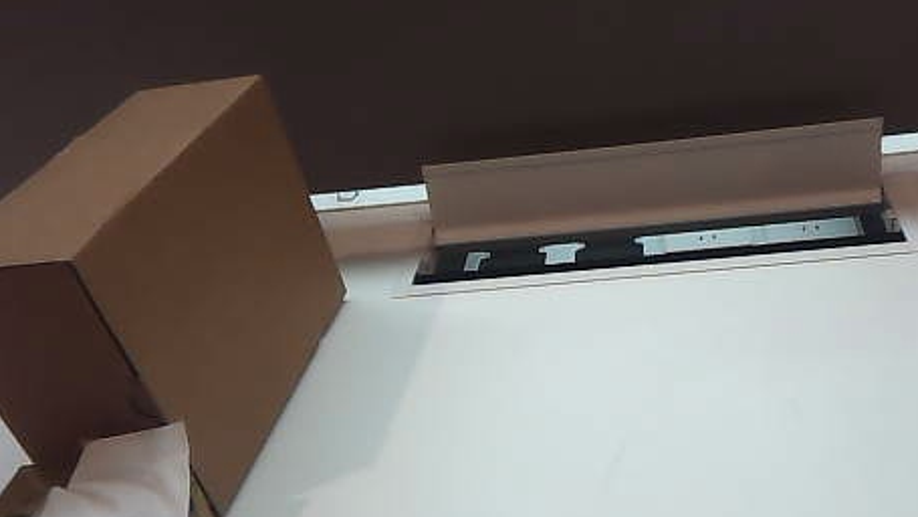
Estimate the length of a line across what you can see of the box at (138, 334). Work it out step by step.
True span ≈ 23.7 cm
Edge pixels: (12, 430), (310, 204)
Span in the image = √((310 − 12)² + (430 − 204)²) = 374 px
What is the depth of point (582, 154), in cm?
74.4
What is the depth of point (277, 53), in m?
0.736
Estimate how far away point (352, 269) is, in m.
0.748
